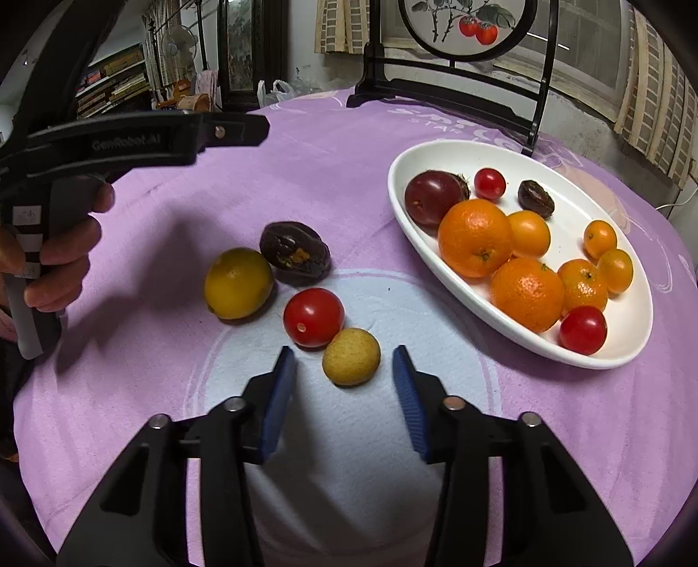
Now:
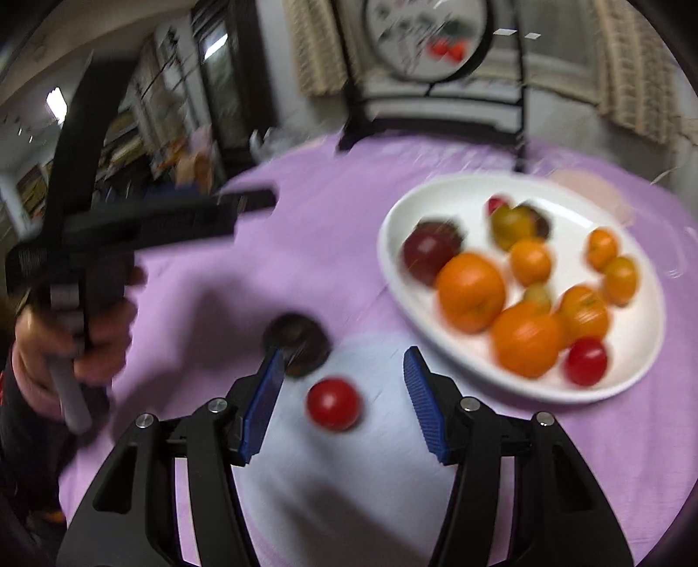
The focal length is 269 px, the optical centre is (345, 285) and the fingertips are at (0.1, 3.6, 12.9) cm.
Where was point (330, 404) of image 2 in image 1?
[311, 314]
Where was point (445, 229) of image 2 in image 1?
[455, 179]
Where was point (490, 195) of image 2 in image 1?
[497, 167]
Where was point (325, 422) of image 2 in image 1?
[305, 336]
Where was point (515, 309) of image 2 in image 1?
[521, 262]
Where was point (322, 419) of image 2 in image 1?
[302, 332]
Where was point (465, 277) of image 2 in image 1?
[475, 219]
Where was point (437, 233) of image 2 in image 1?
[448, 179]
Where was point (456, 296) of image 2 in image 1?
[464, 236]
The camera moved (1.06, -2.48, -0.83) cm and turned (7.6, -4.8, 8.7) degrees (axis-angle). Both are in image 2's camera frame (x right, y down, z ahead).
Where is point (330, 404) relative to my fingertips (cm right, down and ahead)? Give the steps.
Same point in image 1: (311, 314)
Lens distortion: too large to triangulate
Depth by eye: about 12.4 cm
Right of the camera: about -0.8 cm
Down from the camera: about 5.9 cm
From the fingertips = (right, down, depth) - fingertips = (-0.8, 5.9, 12.4) - (0.1, 3.6, 12.9) = (-0.9, 2.3, -0.5) cm
If I closed now, would that point be between the fingertips? no
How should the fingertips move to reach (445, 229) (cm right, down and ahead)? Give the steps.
Same point in image 1: (455, 179)
Lens distortion: too large to triangulate
Depth by eye: about 19.4 cm
Right of the camera: about 7.7 cm
Down from the camera: about -4.3 cm
From the fingertips = (right, down, depth) - fingertips = (7.7, -4.3, 19.4) - (0.1, 3.6, 12.9) = (7.6, -7.9, 6.5) cm
If I closed now, would that point be between the fingertips? no
